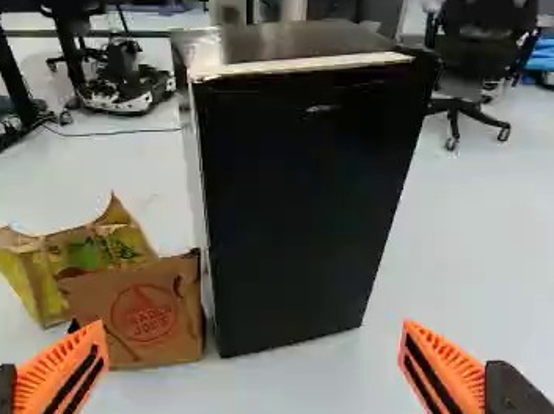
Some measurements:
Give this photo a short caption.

Black mini fridge beside paper bags

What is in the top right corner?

It is a black office chair on wheels.

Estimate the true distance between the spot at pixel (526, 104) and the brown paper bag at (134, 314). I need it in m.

2.97

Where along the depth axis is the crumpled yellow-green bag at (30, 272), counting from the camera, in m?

1.07

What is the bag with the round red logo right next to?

The black fridge

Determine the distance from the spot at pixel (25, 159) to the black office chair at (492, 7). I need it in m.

2.50

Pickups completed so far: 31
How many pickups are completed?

31 pickups

